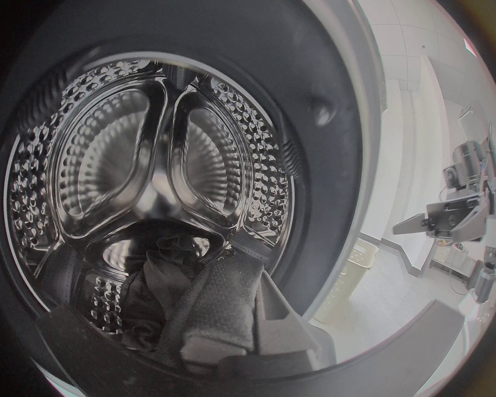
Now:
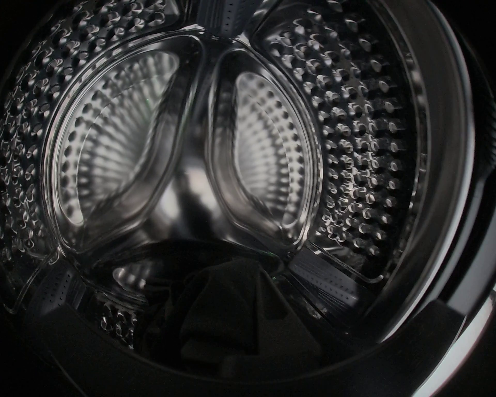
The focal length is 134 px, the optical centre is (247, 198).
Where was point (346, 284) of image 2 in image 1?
[264, 250]
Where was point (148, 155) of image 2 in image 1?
[133, 168]
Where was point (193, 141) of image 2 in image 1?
[159, 157]
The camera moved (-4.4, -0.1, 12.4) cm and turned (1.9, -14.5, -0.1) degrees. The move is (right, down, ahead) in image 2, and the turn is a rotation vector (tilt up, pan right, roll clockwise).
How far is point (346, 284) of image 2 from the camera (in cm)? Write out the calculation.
Same point in image 1: (264, 250)
Lens distortion: too large to triangulate
Estimated depth ≈ 15.7 cm
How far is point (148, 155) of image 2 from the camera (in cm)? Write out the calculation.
Same point in image 1: (133, 168)
Lens distortion: too large to triangulate
Estimated depth ≈ 12.4 cm
